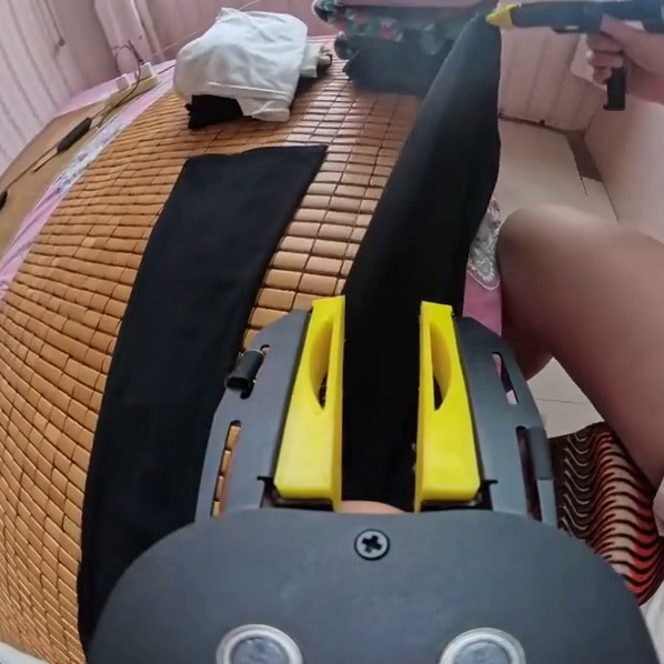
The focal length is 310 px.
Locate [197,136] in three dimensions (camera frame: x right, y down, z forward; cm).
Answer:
(-31.4, -41.4, 57.5)

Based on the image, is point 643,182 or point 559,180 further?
point 559,180

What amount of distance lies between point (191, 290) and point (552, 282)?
43.6 centimetres

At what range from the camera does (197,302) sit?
379mm

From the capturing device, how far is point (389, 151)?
44.6 centimetres

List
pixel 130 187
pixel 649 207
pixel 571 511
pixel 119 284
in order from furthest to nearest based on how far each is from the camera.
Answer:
1. pixel 649 207
2. pixel 130 187
3. pixel 119 284
4. pixel 571 511

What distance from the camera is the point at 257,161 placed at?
47.5 centimetres

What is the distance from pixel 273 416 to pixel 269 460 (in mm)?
12

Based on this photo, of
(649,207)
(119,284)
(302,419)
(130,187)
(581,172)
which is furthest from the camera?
(581,172)

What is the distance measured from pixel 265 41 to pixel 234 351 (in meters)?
0.67

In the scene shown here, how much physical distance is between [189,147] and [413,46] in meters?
0.50

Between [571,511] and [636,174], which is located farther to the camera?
[636,174]

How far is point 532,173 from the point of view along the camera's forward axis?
1.21m

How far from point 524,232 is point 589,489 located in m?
0.32

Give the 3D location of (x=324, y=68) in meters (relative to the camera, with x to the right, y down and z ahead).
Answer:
(-0.045, -0.635, 0.595)

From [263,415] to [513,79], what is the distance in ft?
6.32

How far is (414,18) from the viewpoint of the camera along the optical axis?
0.35 m

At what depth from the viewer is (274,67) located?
495mm

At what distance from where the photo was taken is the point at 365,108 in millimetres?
512

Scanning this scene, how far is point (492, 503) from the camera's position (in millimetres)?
56

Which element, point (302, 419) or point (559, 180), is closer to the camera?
point (302, 419)

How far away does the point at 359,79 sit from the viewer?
54.1cm

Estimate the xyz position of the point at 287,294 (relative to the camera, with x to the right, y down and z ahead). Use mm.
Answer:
(-53, -43, 364)
